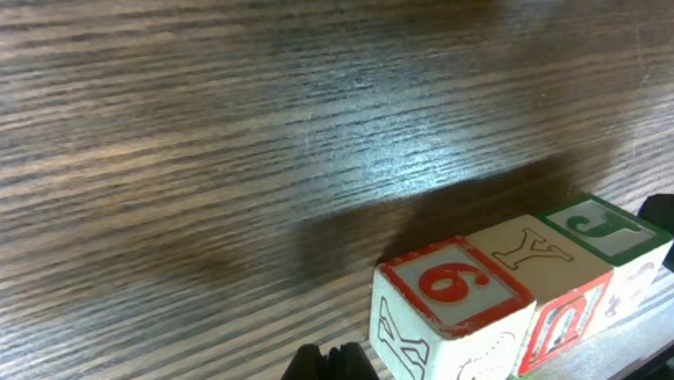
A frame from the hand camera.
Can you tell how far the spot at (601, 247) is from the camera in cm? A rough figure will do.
12
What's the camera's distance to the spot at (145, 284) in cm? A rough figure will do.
8
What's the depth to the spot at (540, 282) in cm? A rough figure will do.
11
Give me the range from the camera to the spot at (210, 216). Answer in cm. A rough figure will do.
8
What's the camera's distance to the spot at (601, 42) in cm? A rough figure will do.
12
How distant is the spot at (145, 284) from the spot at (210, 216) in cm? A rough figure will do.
2
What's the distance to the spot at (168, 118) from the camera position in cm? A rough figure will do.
7
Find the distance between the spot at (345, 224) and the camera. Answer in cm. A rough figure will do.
10
